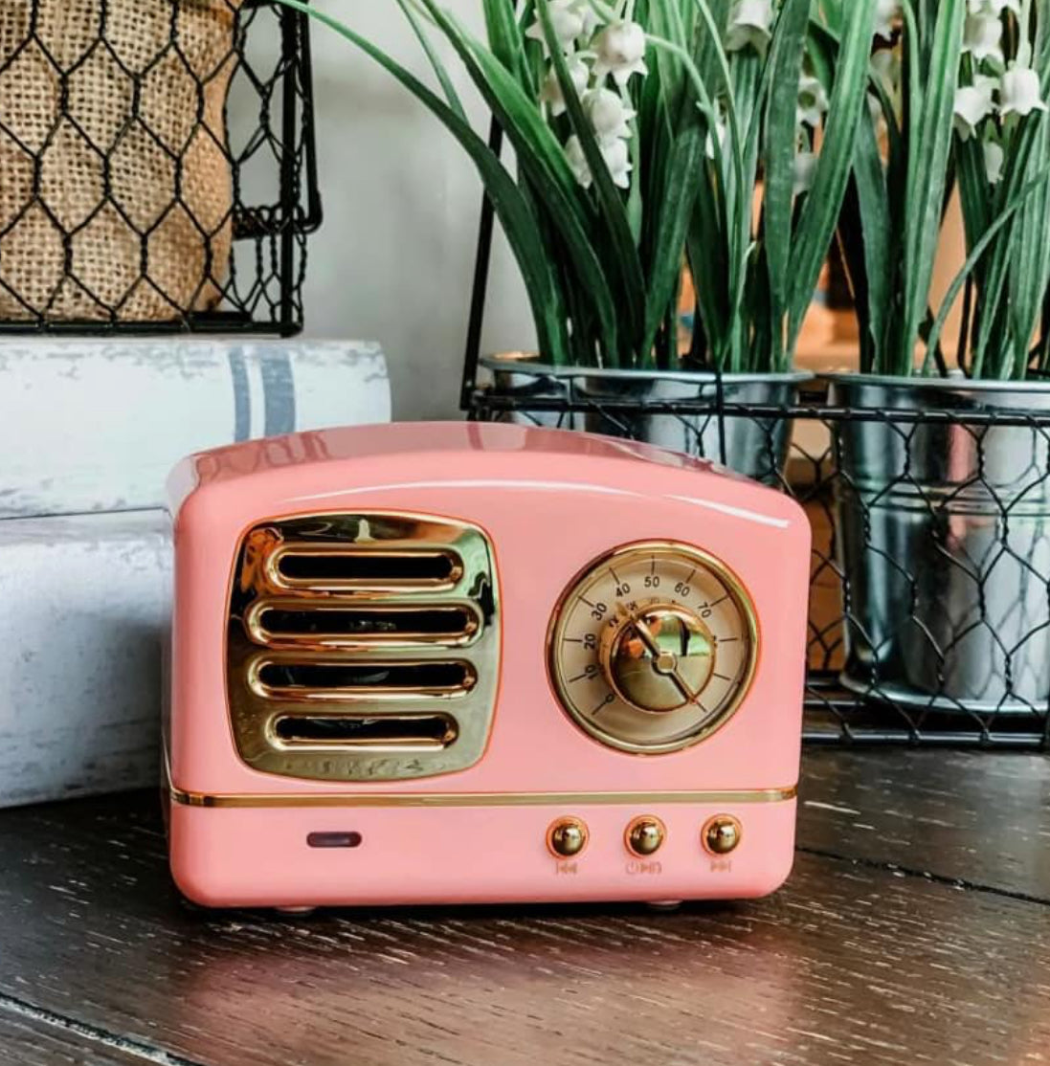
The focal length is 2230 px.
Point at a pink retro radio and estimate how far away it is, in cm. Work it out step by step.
Location: (480, 669)
Opposite edges: (176, 669), (799, 674)
Apparent size = sqrt((799 - 176)^2 + (674 - 669)^2) = 623 px
Real size ≈ 9.2 cm
Distance from the camera = focal length * real size / apparent size = 2230 * 9.2 / 623 = 32.9 cm
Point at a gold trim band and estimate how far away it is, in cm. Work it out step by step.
Location: (493, 798)
Opposite edges: (172, 798), (795, 794)
Apparent size = sqrt((795 - 172)^2 + (798 - 794)^2) = 623 px
Real size ≈ 9.2 cm
Distance from the camera = focal length * real size / apparent size = 2230 * 9.2 / 623 = 32.9 cm
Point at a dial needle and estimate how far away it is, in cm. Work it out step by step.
Location: (658, 653)
Opposite edges: (625, 609), (693, 699)
Apparent size = sqrt((693 - 625)^2 + (699 - 609)^2) = 113 px
Real size ≈ 1.7 cm
Distance from the camera = focal length * real size / apparent size = 2230 * 1.7 / 113 = 33.5 cm
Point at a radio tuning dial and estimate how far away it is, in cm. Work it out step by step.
Location: (654, 646)
Opposite edges: (585, 729), (722, 563)
Apparent size = sqrt((722 - 585)^2 + (729 - 563)^2) = 215 px
Real size ≈ 3.2 cm
Distance from the camera = focal length * real size / apparent size = 2230 * 3.2 / 215 = 33.2 cm
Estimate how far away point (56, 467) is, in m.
0.415
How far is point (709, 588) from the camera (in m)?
0.332
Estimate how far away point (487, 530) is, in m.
0.326
